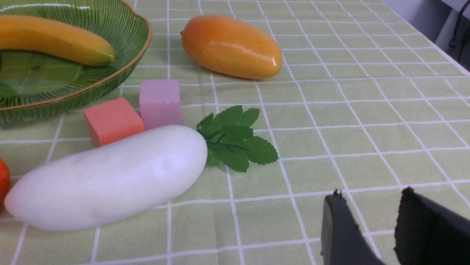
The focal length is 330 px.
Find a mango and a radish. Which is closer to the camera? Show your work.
Mango: at (231, 45), depth ≈ 35.4 cm
Radish: at (110, 176), depth ≈ 20.3 cm
Depths: 20.3 < 35.4
Closer: radish
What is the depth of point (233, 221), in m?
0.245
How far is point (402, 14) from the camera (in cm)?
83.3
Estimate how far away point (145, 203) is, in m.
0.217
